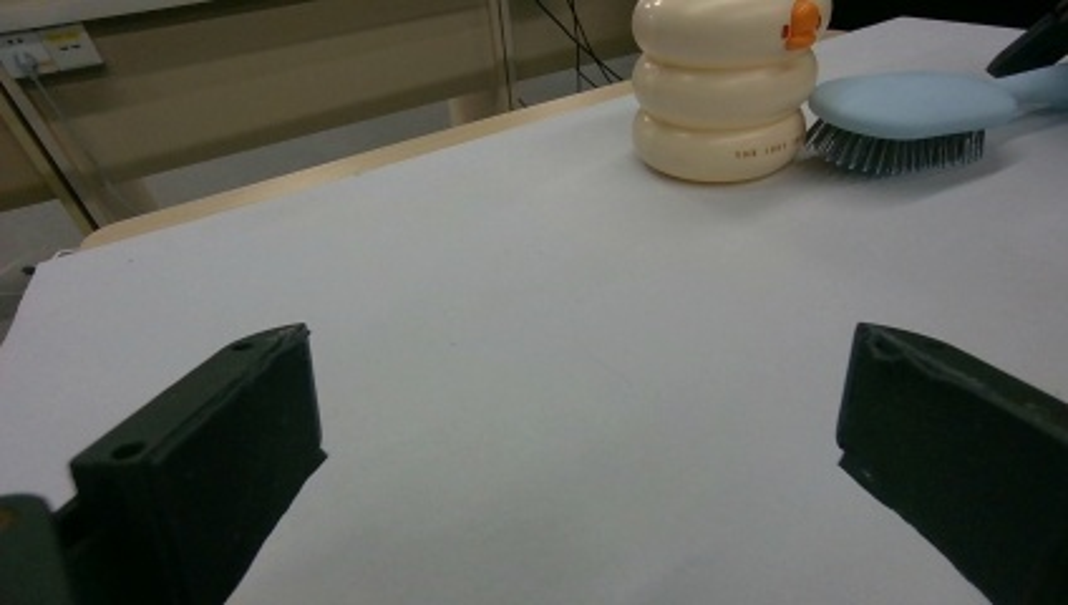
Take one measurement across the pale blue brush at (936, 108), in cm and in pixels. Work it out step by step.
Physical size ~ 5.4 cm
Edge pixels: (934, 75), (941, 168)
Size in the image = sqrt((941 - 934)**2 + (168 - 75)**2) = 93 px
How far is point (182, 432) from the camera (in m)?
0.061
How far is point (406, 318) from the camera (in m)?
0.254
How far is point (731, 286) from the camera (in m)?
0.250
